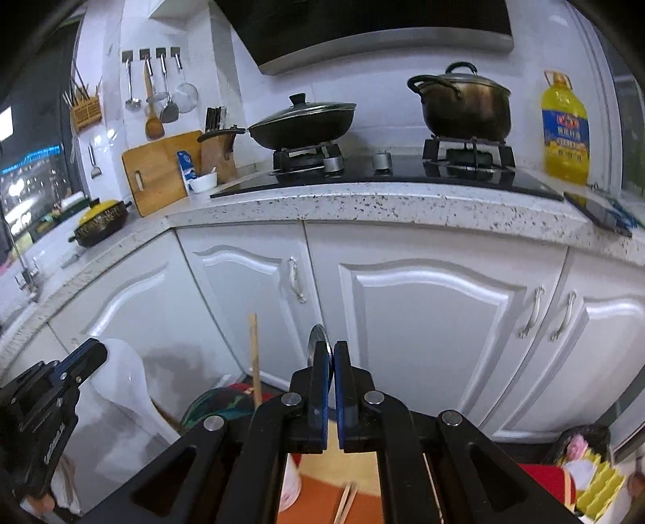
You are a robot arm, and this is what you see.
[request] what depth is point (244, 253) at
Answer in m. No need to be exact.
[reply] Maybe 0.54 m.
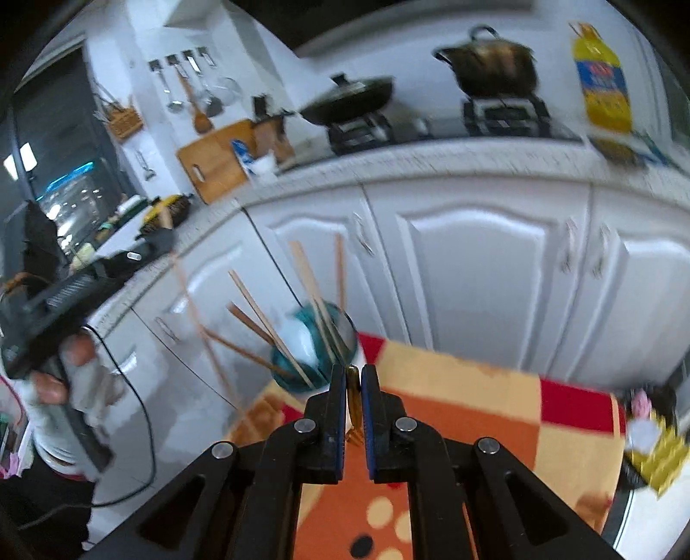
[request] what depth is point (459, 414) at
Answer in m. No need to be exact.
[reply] Maybe 0.31 m.
